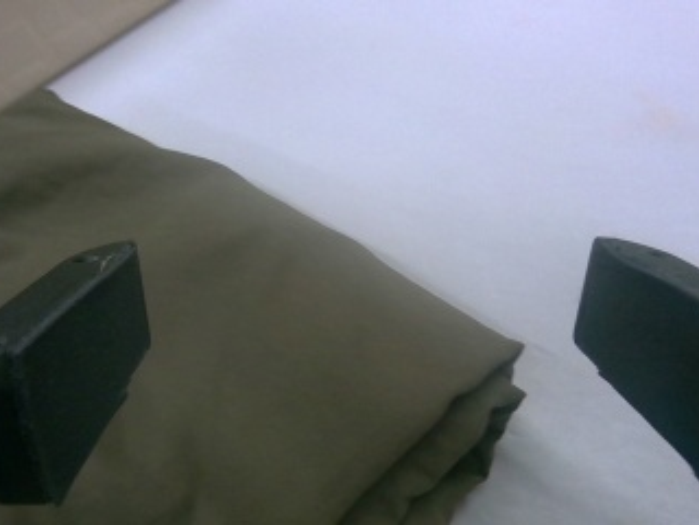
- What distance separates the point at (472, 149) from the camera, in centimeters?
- It's 21 centimeters away.
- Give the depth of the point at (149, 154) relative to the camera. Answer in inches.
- That's 8 inches.
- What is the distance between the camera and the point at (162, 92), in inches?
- Around 12 inches.
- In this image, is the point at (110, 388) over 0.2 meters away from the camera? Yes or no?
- No
